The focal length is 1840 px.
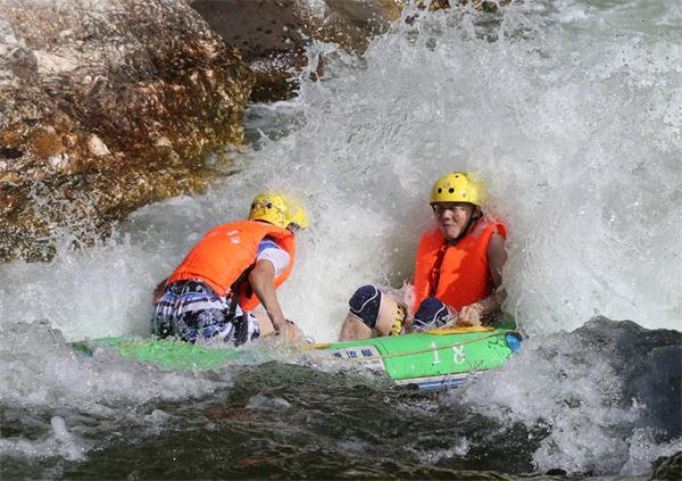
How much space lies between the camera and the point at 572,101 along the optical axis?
632 inches

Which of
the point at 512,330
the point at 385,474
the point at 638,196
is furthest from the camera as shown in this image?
the point at 638,196

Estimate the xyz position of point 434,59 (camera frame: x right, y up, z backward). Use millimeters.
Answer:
(878, 1692, -17234)

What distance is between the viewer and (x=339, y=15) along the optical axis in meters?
24.5

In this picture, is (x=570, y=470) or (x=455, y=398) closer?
(x=570, y=470)

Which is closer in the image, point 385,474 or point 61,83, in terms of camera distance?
point 385,474

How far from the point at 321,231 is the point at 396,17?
31.6 feet

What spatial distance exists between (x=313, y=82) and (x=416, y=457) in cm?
1193

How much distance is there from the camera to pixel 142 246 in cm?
1662

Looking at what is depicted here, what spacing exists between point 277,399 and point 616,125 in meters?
6.38

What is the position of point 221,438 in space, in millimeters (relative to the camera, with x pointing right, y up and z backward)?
(-604, -996, -9266)

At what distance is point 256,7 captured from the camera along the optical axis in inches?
920

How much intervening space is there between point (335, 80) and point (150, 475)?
12.7 meters

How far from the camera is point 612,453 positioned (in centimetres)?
905

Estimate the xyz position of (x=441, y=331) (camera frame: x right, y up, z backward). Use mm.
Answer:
(695, -628, -12719)

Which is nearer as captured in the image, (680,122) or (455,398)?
(455,398)

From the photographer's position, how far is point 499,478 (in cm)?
866

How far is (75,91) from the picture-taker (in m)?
18.4

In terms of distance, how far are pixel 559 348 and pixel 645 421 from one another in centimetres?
181

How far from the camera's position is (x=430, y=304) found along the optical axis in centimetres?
1375

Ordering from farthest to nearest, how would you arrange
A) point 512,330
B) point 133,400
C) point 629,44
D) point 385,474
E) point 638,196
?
1. point 629,44
2. point 638,196
3. point 512,330
4. point 133,400
5. point 385,474

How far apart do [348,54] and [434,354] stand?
11.7 meters

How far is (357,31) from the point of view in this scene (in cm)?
2445
